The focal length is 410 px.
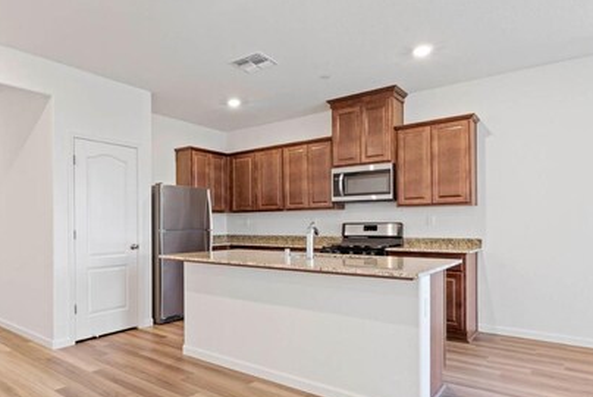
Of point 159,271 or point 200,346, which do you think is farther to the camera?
point 159,271

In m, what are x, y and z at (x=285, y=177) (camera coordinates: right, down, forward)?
(-0.20, -0.28, 5.97)

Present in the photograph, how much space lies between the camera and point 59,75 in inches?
151

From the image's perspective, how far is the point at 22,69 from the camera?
3521 mm

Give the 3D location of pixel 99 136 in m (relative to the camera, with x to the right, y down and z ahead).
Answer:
(-2.12, -0.67, 4.18)

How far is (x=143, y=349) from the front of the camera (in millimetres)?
3686

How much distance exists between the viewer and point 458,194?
4720 mm

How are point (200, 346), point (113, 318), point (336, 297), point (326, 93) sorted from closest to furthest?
point (336, 297), point (200, 346), point (113, 318), point (326, 93)

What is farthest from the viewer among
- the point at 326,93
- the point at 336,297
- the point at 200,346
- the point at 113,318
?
the point at 326,93

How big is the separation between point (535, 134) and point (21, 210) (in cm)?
550

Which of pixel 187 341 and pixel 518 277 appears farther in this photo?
pixel 518 277

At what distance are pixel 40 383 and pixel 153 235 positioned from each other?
2283mm

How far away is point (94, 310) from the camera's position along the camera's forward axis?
3995mm

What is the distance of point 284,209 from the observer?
599cm

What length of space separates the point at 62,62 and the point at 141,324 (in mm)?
2912

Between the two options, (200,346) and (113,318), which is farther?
(113,318)

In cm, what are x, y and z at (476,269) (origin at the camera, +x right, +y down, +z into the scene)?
(191, 81, 480)

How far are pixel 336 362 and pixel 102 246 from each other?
2806 mm

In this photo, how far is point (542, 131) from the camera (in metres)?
4.72

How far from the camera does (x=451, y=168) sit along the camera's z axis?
4786 millimetres

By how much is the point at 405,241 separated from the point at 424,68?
1.97m

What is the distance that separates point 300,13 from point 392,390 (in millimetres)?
2743

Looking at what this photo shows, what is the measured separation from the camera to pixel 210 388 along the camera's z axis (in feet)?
9.28
